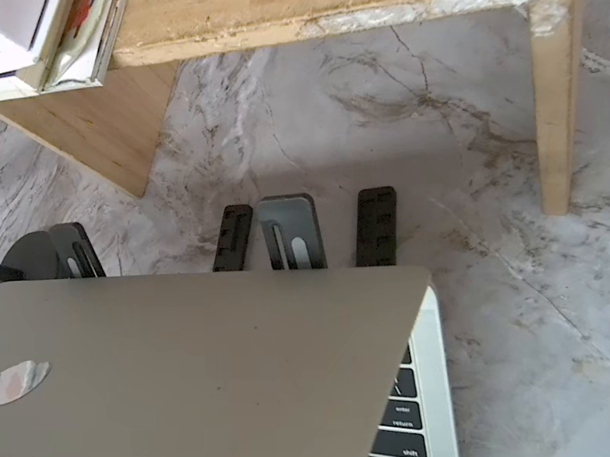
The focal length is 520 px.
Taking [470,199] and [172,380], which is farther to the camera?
[470,199]

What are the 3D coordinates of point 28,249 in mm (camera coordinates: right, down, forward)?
(-325, 24, 568)

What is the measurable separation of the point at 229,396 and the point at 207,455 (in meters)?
0.027

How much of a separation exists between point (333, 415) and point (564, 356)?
0.807ft

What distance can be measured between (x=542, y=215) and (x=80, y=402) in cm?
31.7

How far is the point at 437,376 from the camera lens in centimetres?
25.3

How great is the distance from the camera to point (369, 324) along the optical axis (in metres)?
0.195

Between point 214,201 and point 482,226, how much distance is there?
0.242m

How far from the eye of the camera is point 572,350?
34.1 centimetres

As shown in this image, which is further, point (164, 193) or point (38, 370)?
point (164, 193)

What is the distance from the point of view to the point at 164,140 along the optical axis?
55.1 centimetres

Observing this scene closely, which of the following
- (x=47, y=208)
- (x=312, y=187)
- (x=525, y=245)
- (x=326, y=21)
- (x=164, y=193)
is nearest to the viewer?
(x=326, y=21)

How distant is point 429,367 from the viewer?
25.3cm

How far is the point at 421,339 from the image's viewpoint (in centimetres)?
24.8

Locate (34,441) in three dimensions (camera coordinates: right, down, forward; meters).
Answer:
(-0.090, 0.066, 0.160)

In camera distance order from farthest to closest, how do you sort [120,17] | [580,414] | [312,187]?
[312,187]
[580,414]
[120,17]

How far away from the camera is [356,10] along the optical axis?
0.220 metres

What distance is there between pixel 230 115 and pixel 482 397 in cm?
33.3

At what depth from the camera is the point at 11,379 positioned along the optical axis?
205 millimetres

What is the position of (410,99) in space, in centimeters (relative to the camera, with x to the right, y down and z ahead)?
(8.3, -9.8, 44.2)

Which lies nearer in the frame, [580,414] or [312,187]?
[580,414]

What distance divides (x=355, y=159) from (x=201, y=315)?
249mm

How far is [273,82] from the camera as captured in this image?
512 millimetres
